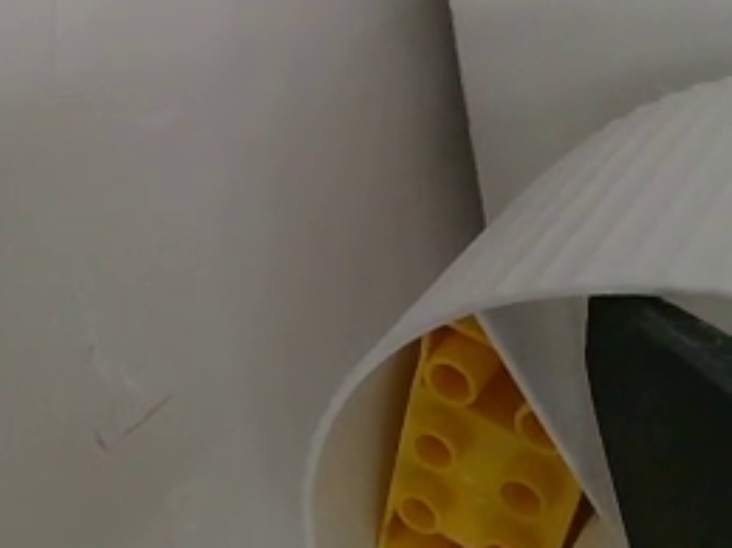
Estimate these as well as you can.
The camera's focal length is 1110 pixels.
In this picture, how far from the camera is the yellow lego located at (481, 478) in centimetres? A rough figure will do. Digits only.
20
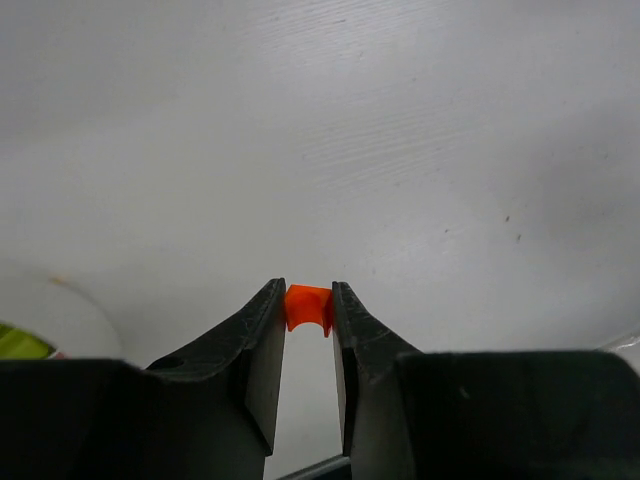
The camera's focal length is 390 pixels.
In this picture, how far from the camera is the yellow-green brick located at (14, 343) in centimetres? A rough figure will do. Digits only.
24
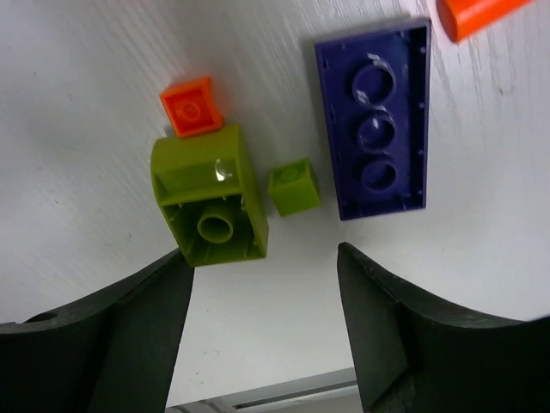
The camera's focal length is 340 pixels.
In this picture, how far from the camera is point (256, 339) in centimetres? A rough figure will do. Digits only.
20
